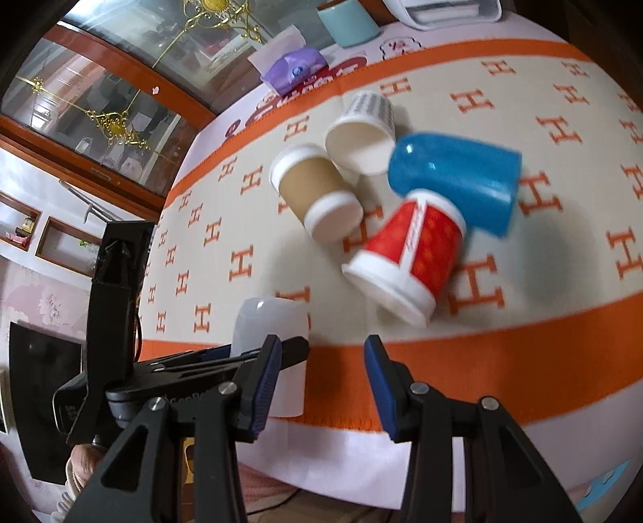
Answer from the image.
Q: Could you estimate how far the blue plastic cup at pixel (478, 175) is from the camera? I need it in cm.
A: 13.2 cm
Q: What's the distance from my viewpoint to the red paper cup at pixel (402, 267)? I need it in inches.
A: 5.3 in
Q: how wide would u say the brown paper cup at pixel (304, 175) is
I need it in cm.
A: 5.5 cm
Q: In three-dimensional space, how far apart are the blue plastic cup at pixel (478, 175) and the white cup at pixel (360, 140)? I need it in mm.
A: 130 mm
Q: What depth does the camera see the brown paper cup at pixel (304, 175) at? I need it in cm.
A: 20.8 cm
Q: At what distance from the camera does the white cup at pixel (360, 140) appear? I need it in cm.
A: 21.9 cm
